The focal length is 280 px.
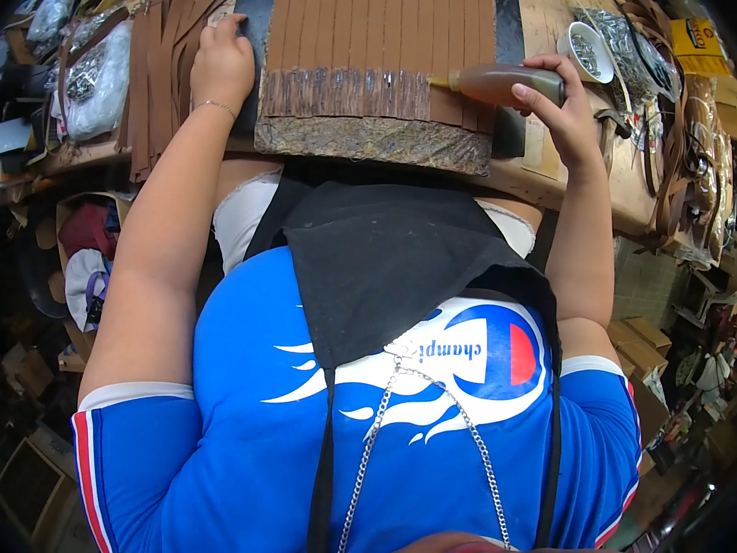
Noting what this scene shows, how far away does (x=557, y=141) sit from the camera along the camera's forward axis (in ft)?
0.707

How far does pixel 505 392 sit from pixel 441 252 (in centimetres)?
10.5

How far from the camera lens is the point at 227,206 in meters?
0.355

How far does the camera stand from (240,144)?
33.6 cm

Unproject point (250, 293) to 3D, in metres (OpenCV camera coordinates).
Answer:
(-0.076, 0.011, 0.172)

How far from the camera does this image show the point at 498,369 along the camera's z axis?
16.1 centimetres

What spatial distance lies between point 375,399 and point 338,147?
26.9 centimetres

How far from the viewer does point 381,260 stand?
18.3 cm

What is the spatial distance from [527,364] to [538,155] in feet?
1.041

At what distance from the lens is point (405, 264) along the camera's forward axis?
0.184 m

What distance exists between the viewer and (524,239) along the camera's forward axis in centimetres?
42.6

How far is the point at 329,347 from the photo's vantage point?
0.147 meters

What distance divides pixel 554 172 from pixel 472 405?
372 mm

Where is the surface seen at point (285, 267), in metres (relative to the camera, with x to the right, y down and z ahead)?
(-0.054, -0.006, 0.179)

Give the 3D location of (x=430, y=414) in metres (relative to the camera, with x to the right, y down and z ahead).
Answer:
(0.036, 0.079, 0.147)

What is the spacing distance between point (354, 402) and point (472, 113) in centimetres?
32.8

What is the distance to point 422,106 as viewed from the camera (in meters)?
0.284
